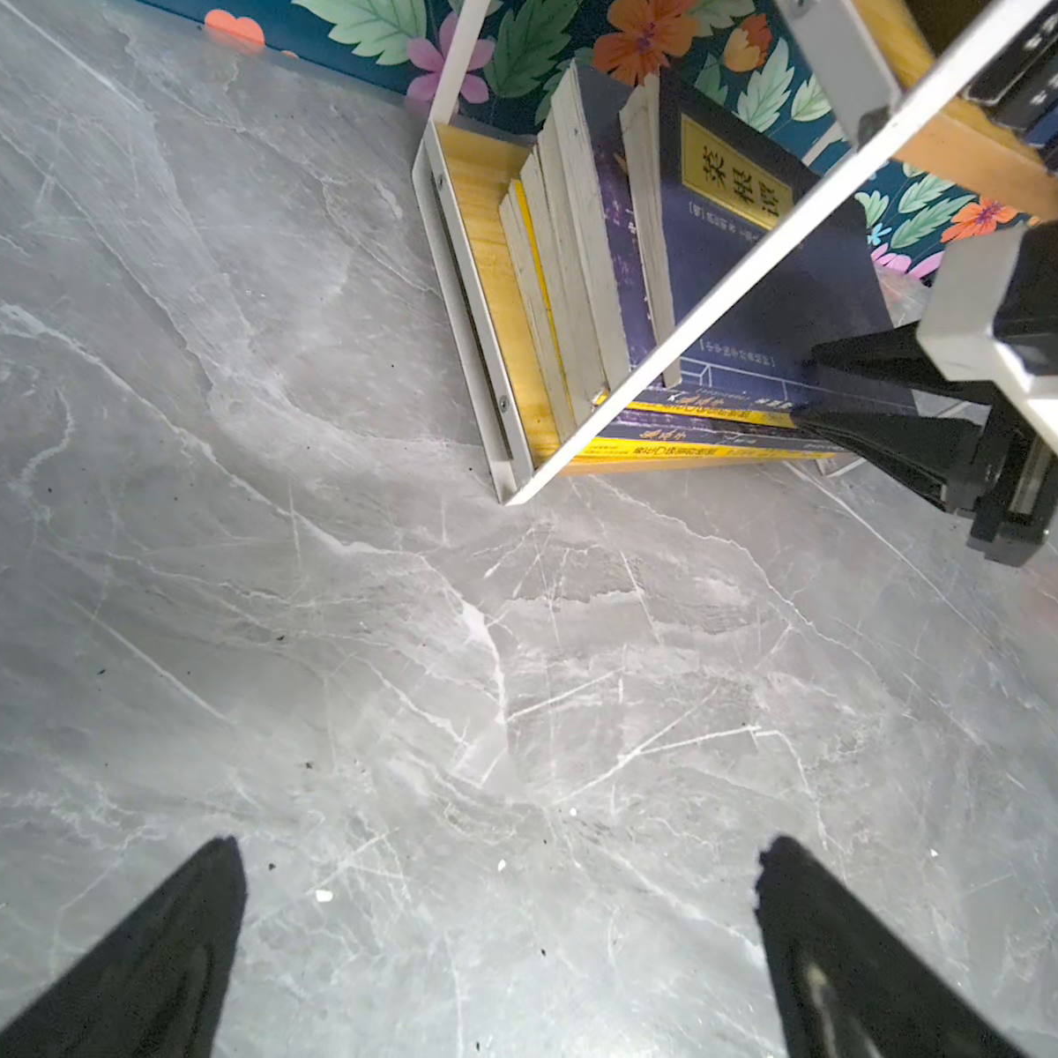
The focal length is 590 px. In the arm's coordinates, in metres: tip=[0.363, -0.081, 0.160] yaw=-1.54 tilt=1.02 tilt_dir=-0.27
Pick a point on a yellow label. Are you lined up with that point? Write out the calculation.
Yellow label: at (719, 174)
Spot straight below the gripper: (326, 878)
Error right in the image ≈ 0.119 m
Error up in the image ≈ 0.268 m
Image right, in the arm's axes = (cos(yaw), sin(yaw)) = (cos(-1.54), sin(-1.54)) = (0.031, -1.000)
Image up, in the arm's axes = (-sin(yaw), cos(yaw)) = (1.000, 0.031)
Move = error right × image right + error up × image up = 0.119 × (0.031, -1.000) + 0.268 × (1.000, 0.031) = (0.272, -0.111) m
Target = tip + move = (0.363, -0.081) + (0.272, -0.111) = (0.635, -0.192) m
Length of the move = √(0.272² + (-0.111)²) = 0.294 m
Lined up (within 0.02 m)? 0.294 ≥ 0.02, so no
